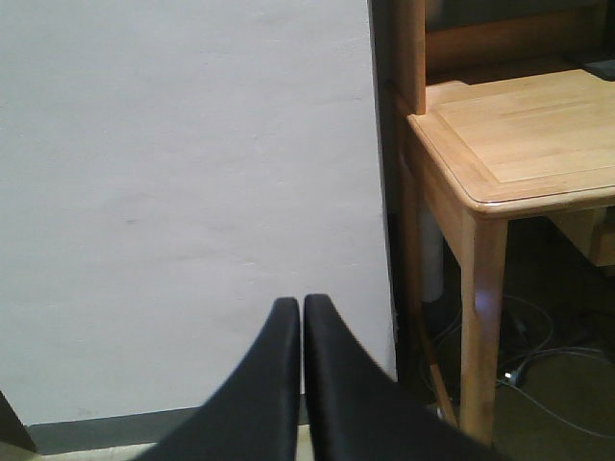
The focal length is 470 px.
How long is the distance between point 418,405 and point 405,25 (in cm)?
75.1

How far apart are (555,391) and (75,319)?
1105 millimetres

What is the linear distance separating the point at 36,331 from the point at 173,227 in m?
0.400

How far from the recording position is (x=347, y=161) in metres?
0.812

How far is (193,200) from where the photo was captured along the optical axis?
844mm

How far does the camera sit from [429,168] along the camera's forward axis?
27.69 inches

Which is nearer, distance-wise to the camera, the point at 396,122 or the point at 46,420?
the point at 396,122

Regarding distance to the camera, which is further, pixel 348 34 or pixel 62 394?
pixel 62 394

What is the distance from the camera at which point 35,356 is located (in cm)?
102.8

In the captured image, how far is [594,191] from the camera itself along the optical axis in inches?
20.24

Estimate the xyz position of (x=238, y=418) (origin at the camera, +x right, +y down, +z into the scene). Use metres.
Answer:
(-0.008, 0.030, 0.068)

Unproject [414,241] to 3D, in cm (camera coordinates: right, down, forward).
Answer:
(27.5, 7.4, 112.1)

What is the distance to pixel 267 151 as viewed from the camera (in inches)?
31.48

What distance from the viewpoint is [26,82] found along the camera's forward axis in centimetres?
73.3

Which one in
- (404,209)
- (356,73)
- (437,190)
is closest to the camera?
(437,190)

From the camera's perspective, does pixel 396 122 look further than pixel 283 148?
Yes

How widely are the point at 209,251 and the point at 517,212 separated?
560 millimetres

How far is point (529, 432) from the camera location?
1074 millimetres

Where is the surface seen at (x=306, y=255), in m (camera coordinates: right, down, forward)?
(0.016, 0.088, 0.909)

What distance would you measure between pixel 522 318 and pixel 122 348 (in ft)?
3.463

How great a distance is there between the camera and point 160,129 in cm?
77.7

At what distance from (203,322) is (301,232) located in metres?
0.295

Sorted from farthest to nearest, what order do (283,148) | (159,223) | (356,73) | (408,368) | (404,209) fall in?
(408,368), (404,209), (159,223), (283,148), (356,73)
